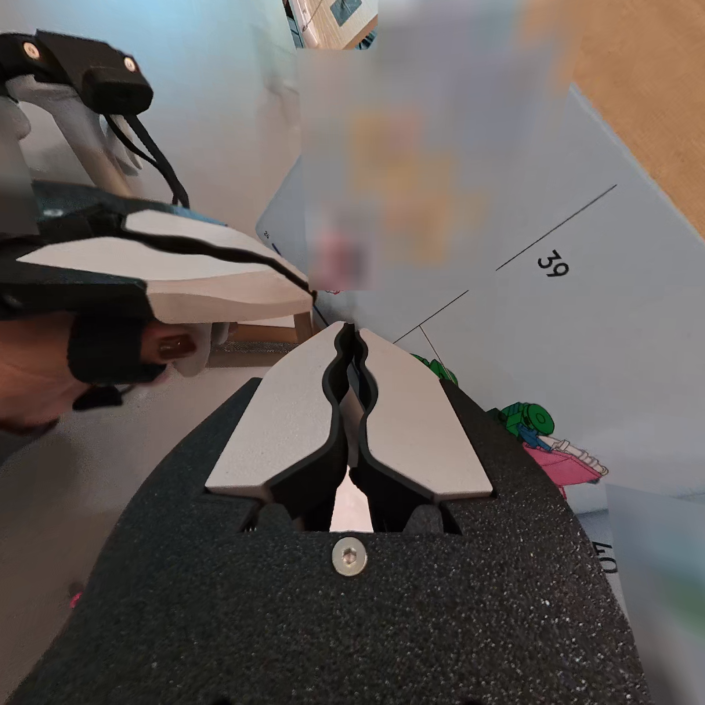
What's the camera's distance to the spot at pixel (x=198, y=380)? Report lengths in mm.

Approximately 277mm.

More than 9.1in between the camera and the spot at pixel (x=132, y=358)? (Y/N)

N

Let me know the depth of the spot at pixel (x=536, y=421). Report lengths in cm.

About 10.6cm from the camera.

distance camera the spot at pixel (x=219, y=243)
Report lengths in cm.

It's roughly 12.2cm from the lens.

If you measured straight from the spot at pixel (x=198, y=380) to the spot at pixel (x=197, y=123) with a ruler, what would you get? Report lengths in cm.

I get 32.0cm.

